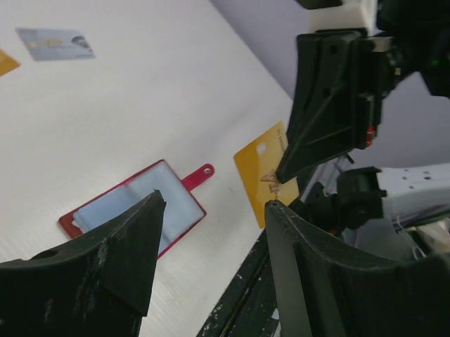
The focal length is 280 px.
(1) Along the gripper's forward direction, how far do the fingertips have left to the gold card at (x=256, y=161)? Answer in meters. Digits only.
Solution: 0.065
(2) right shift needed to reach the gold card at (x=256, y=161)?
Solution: Yes.
